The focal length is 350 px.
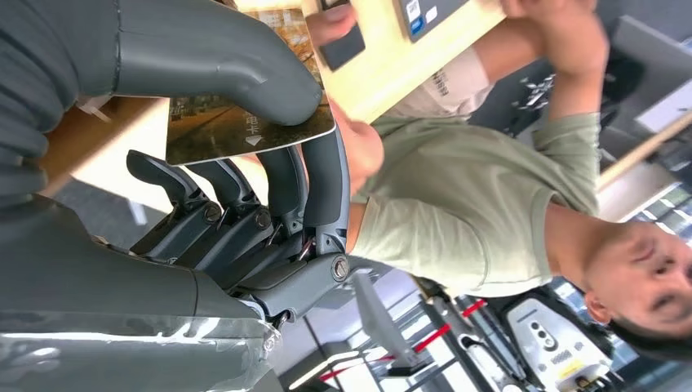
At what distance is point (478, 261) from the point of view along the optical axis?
21.02 inches

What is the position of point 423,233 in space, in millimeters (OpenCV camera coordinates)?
(111, 47, 494)

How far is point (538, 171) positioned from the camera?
0.606 m

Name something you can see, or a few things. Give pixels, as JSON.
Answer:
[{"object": "thin brown-and-gold printed card", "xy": [246, 122]}]

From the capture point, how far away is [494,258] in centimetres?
54.7

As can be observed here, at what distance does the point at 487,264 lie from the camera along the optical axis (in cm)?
54.4

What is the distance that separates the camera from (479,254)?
0.534 m

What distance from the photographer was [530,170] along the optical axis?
23.95 inches

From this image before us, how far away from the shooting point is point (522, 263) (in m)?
0.558

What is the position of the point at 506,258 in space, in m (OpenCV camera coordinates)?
(0.254, 0.091, 0.551)

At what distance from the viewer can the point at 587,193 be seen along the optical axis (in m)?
0.602
